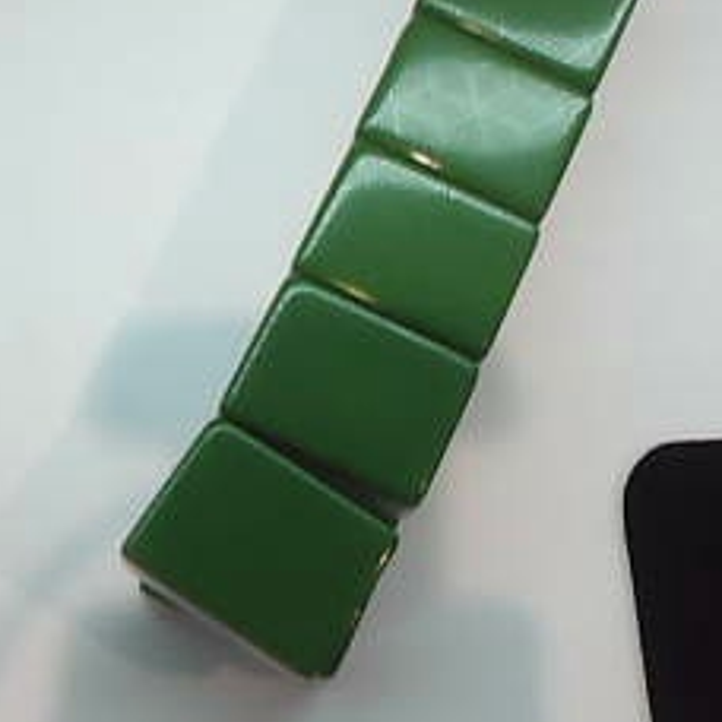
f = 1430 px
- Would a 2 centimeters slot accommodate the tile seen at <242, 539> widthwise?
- no
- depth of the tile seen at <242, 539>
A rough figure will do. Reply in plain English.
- The camera is separated from the tile seen at <242, 539> by 0.27 meters.
